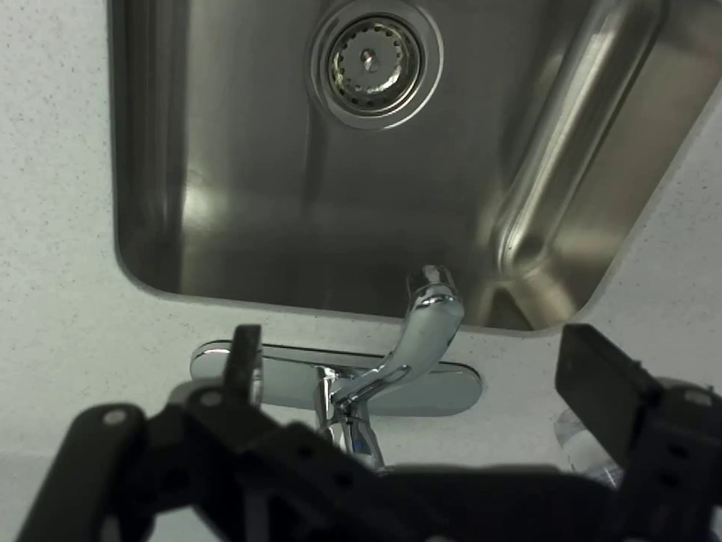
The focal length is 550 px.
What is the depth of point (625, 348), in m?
0.479
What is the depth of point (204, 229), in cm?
55.0
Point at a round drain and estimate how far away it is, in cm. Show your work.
Position in the image: (377, 46)
Edges: (311, 64), (441, 64)
Size in the image = 441 - 311 = 130 px
True size: about 11.6 cm
Depth = focal length * true size / size in the image = 550 * 11.6 / 130 = 49.1 cm
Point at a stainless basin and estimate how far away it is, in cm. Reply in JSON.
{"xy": [363, 140], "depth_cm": 52.9}
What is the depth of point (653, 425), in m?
0.099
